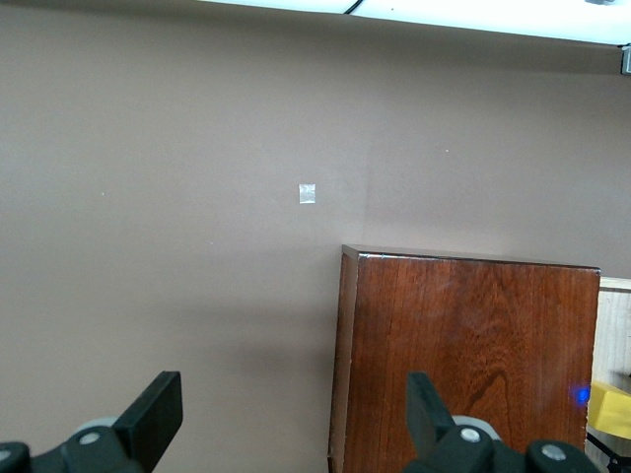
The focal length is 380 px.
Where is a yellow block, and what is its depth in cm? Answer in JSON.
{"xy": [609, 403], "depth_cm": 44.6}
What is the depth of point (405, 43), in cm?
59.6
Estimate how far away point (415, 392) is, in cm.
13.5
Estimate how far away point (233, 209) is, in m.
0.591
